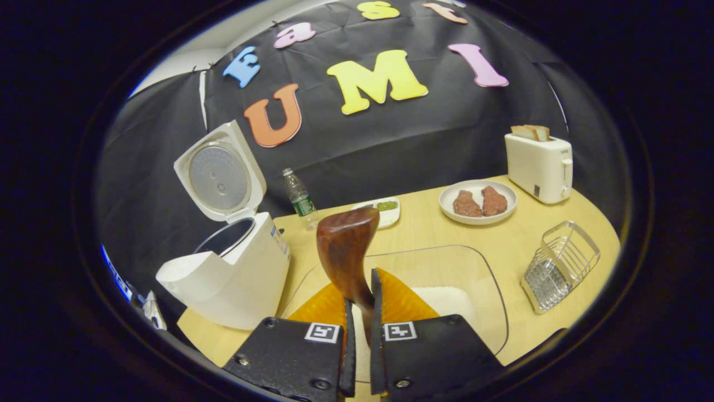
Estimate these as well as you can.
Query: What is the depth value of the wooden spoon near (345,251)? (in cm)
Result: 8.7 cm
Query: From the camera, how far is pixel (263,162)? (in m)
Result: 0.747 m
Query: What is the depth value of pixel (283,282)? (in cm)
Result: 30.0 cm
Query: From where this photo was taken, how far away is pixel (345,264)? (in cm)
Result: 8.9 cm
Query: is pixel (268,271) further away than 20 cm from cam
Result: yes
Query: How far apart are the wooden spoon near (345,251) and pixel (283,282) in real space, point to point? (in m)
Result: 0.296 m
